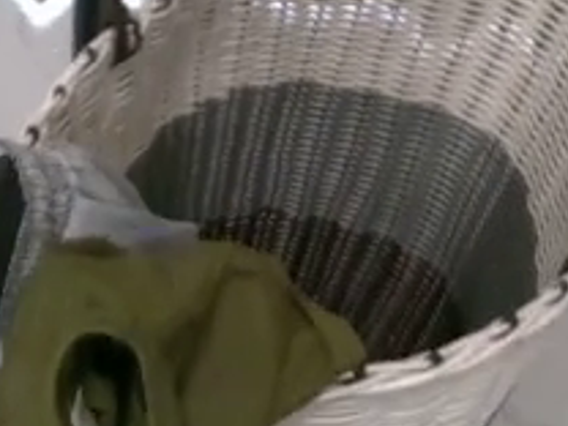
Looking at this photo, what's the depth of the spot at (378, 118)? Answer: 802 millimetres
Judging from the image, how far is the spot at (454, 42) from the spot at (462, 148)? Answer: 101 millimetres
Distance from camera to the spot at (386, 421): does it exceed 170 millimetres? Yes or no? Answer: yes
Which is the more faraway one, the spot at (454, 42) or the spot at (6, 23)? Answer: the spot at (6, 23)
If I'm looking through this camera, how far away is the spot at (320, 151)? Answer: 823 millimetres
